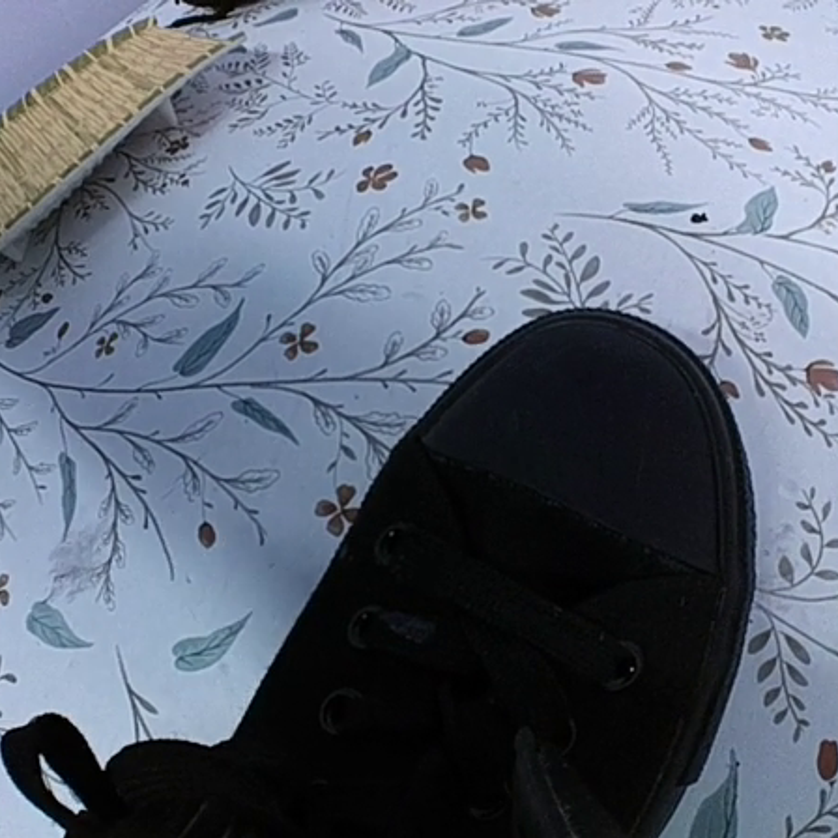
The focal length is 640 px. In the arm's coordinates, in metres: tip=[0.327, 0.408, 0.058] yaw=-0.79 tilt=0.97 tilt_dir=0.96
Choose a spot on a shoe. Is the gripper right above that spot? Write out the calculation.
Shoe: at (522, 621)
Spot straight below the gripper: (398, 772)
Offset right in the picture ≈ 0.021 m
Offset up in the picture ≈ 0.024 m
Picture right, in the arm's axes = (cos(yaw), sin(yaw)) = (cos(-0.79), sin(-0.79)) = (0.704, -0.710)
Picture up, in the arm's axes = (-sin(yaw), cos(yaw)) = (0.710, 0.704)
Move = offset right × picture right + offset up × picture up = 0.021 × (0.704, -0.710) + 0.024 × (0.710, 0.704) = (0.032, 0.002) m
Target = tip + move = (0.327, 0.408) + (0.032, 0.002) = (0.359, 0.410) m
Distance to move = √(0.032² + 0.002²) = 0.032 m
Lined up (within 0.02 m)? 0.032 ≥ 0.02, so no
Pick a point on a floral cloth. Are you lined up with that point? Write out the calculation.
Floral cloth: at (94, 457)
Spot straight below the gripper: (398, 772)
Offset right in the picture ≈ -0.120 m
Offset up in the picture ≈ 0.099 m
Picture right, in the arm's axes = (cos(yaw), sin(yaw)) = (cos(-0.79), sin(-0.79)) = (0.704, -0.710)
Picture up, in the arm's axes = (-sin(yaw), cos(yaw)) = (0.710, 0.704)
Move = offset right × picture right + offset up × picture up = -0.120 × (0.704, -0.710) + 0.099 × (0.710, 0.704) = (-0.014, 0.155) m
Target = tip + move = (0.327, 0.408) + (-0.014, 0.155) = (0.313, 0.563) m
Distance to move = √((-0.014)² + 0.155²) = 0.156 m
Lined up (within 0.02 m)? 0.156 ≥ 0.02, so no
